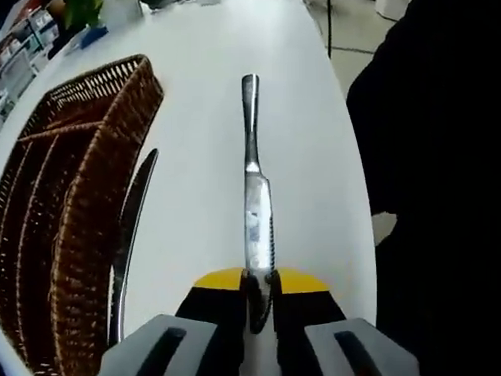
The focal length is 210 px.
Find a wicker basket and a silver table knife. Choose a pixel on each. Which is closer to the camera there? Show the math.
Wicker basket: at (96, 102), depth ≈ 21.0 cm
Silver table knife: at (257, 201), depth ≈ 14.3 cm
Compare the depths: 14.3 < 21.0
Closer to the camera: silver table knife
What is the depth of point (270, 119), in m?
0.182
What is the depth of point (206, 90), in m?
0.208
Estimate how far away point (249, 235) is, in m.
0.132
